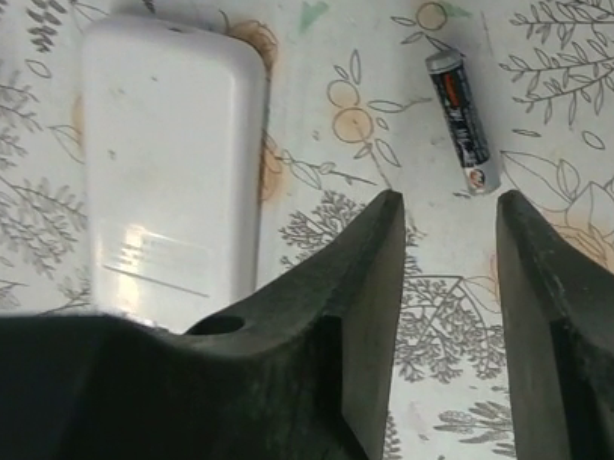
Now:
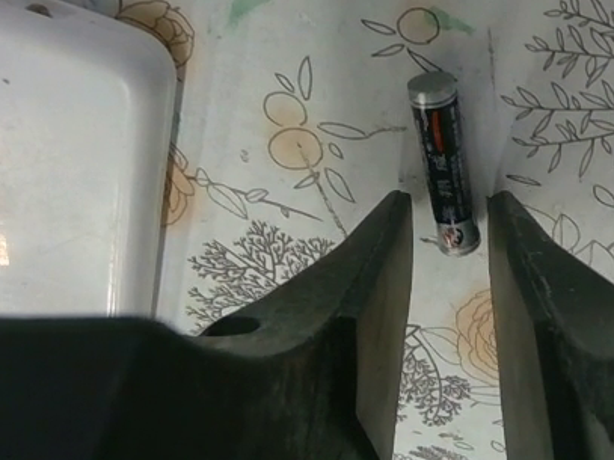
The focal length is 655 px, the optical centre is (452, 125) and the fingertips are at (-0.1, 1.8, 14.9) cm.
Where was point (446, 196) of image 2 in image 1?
[466, 143]
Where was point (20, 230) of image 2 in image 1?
[160, 198]
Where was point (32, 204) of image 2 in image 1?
[169, 177]
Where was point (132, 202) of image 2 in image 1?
[236, 174]
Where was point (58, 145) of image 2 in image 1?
[186, 125]
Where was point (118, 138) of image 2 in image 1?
[226, 117]
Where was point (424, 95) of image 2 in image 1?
[436, 62]
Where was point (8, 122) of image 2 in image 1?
[154, 111]
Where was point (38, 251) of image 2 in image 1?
[172, 217]
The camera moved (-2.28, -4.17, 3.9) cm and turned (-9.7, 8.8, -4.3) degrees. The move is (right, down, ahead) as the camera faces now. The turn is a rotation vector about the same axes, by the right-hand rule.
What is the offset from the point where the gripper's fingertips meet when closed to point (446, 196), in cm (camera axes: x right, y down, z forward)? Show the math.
Same point in image 1: (466, 143)
Lens distortion: small
Without the rotation = (466, 143) rotated by (9.7, -8.8, 4.3) degrees = (367, 28)
Shift in y = 28 - 196 = -168 px
Pixels from centre = 28 - 125 = -97 px
Depth = (focal length * move down - pixels from centre * move ahead) / shift = (655 * (-4.17) - (-97) * 3.9) / (-168) = (-2731.35 - (-378.3)) / (-168) = -2353.05 / (-168) = 14.0 cm
Right of the camera = (x - centre x) * depth / focal length = (446 - 452) * 14.0 / 655 = -0.1 cm
Down from the camera = (y - centre y) * depth / focal length = (196 - 125) * 14.0 / 655 = 1.5 cm
Offset = (right, down, depth) - fingertips = (-0.1, 1.5, 14.0) - (-0.1, 1.8, 14.9) = (0.0, -0.3, -0.9) cm
Would closing now pinch that exact spot? yes
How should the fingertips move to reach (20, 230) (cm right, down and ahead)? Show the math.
Same point in image 1: (160, 198)
Lens distortion: small
Without the rotation = (160, 198) rotated by (9.7, -8.8, 4.3) degrees = (29, 60)
Shift in y = 60 - 230 = -170 px
Pixels from centre = 60 - 125 = -65 px
Depth = (focal length * move down - pixels from centre * move ahead) / shift = (655 * (-4.17) - (-65) * 3.9) / (-170) = (-2731.35 - (-253.5)) / (-170) = -2477.85 / (-170) = 14.6 cm
Right of the camera ≈ -9.8 cm
Down from the camera ≈ 2.4 cm
Offset = (right, down, depth) - fingertips = (-9.8, 2.4, 14.6) - (-0.1, 1.8, 14.9) = (-9.7, 0.6, -0.3) cm
Would closing now pinch that exact spot? no
